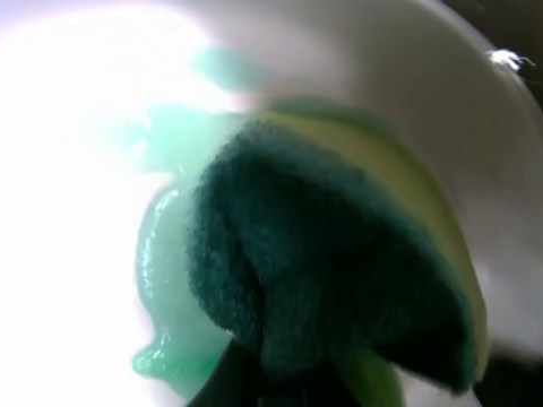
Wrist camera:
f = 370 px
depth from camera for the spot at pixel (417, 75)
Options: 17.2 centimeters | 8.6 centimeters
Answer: 8.6 centimeters
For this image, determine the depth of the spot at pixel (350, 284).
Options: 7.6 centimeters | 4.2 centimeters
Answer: 7.6 centimeters
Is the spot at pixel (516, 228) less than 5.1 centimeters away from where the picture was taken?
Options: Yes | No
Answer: No
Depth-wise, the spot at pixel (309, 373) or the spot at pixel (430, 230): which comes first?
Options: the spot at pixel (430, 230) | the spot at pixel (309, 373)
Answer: the spot at pixel (309, 373)
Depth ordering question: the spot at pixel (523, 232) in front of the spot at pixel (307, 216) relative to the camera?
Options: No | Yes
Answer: No
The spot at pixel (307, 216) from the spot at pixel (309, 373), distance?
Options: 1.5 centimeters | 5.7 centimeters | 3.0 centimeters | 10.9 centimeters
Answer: 3.0 centimeters
